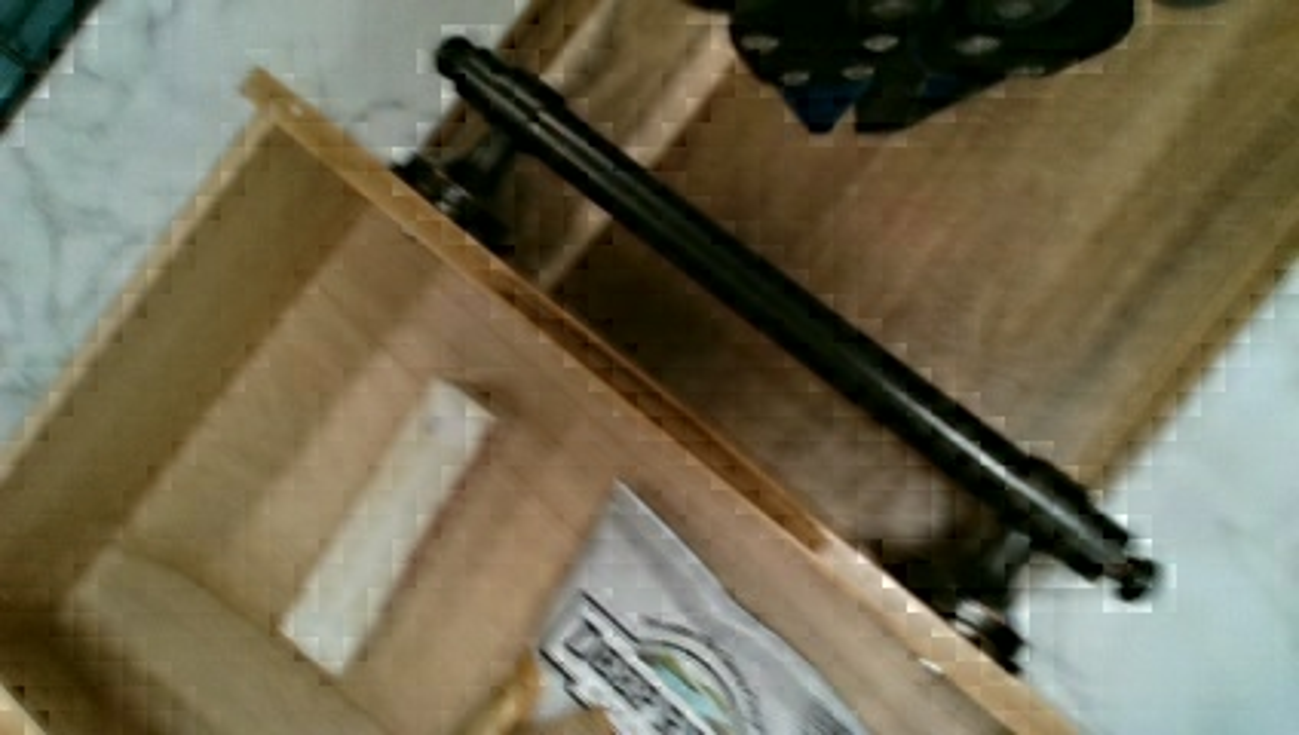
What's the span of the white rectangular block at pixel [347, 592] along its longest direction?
4.6 inches
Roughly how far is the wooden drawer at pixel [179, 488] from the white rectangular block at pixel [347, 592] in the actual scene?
4.3 inches
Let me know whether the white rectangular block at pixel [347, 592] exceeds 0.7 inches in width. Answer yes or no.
yes
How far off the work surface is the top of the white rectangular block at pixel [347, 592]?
2.4 inches
